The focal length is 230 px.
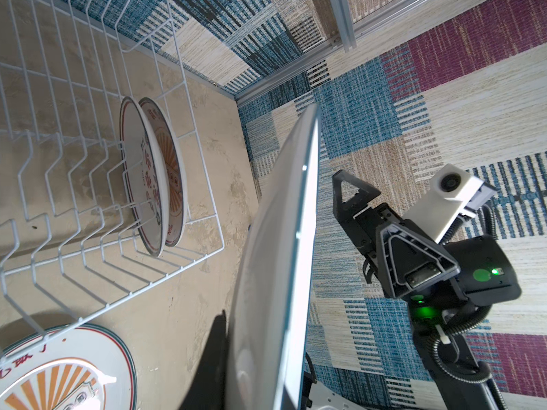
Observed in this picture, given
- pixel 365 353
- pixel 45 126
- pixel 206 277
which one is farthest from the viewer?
pixel 365 353

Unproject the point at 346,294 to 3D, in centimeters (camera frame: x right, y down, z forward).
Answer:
(21.6, 25.7, 75.9)

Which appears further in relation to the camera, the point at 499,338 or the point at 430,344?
the point at 499,338

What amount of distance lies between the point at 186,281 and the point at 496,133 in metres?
0.75

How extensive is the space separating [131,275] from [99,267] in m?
0.05

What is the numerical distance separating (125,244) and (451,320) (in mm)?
468

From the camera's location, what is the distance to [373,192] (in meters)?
0.34

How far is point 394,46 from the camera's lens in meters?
0.65

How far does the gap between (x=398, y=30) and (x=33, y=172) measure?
839 millimetres

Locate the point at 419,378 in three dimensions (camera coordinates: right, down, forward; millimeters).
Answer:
(386, 437, 702)

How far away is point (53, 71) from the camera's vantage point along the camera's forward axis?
28.9cm

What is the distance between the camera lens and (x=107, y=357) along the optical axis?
0.28 m

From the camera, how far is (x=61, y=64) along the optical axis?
301 millimetres

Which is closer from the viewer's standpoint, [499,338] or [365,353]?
[499,338]

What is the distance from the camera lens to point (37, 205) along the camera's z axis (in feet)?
0.82

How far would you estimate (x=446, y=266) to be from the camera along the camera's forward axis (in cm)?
24.8

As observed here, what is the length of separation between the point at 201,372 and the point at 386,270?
22.5cm

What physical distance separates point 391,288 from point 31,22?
1.862 ft

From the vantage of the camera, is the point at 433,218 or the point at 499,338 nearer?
the point at 433,218

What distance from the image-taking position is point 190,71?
61.6 cm

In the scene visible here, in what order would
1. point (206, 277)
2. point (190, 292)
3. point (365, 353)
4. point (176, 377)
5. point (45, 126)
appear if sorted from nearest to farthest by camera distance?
point (45, 126) → point (176, 377) → point (190, 292) → point (206, 277) → point (365, 353)

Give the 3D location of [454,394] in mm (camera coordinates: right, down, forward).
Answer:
(239, 237, 358)

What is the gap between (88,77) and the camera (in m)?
0.34
